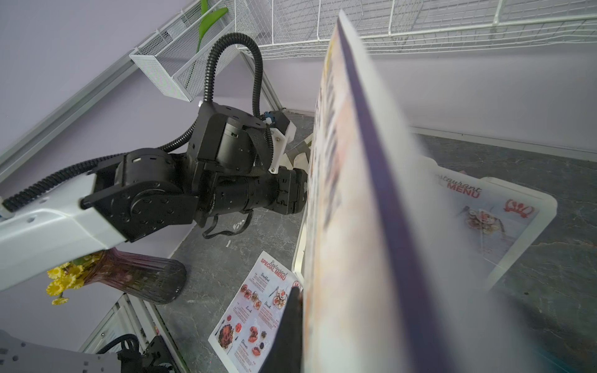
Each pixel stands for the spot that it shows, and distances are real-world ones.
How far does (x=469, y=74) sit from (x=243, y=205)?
0.46 m

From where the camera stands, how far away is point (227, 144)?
0.19 meters

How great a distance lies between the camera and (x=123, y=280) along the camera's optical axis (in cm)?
45.5

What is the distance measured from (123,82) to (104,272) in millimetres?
389

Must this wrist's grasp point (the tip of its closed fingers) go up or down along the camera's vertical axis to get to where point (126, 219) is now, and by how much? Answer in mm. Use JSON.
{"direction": "up", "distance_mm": 21}

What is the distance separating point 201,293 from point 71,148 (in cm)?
41.5

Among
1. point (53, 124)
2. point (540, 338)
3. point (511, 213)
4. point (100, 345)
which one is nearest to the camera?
point (511, 213)

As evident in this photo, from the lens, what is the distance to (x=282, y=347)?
62 millimetres

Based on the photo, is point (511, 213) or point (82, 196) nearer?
point (82, 196)

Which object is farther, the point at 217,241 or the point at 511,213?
the point at 217,241

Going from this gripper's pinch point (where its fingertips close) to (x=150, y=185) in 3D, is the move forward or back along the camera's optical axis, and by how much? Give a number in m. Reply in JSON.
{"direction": "forward", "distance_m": 0.084}

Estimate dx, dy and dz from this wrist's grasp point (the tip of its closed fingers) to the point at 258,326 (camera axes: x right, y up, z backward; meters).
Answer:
(-0.087, -0.230, -0.337)

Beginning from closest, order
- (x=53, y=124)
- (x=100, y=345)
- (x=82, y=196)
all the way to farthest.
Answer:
1. (x=82, y=196)
2. (x=53, y=124)
3. (x=100, y=345)

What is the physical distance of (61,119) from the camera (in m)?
0.41

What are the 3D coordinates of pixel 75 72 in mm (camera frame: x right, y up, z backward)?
(-454, 205, -421)

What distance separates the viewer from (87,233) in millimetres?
165

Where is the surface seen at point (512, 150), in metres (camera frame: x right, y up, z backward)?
(0.441, 0.060, -0.433)

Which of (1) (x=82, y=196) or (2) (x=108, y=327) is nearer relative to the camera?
(1) (x=82, y=196)

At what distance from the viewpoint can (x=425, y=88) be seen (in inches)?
17.99

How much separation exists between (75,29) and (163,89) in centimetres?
16.3

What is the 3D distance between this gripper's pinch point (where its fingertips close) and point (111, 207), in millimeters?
170

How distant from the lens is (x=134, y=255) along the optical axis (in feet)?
1.60

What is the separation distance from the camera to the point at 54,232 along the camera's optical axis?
15.6 cm

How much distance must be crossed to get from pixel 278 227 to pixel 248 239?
0.09 m

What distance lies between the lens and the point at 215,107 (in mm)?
186

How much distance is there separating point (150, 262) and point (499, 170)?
2.635 ft

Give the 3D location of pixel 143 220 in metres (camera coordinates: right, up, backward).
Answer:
(-0.135, -0.031, -0.180)
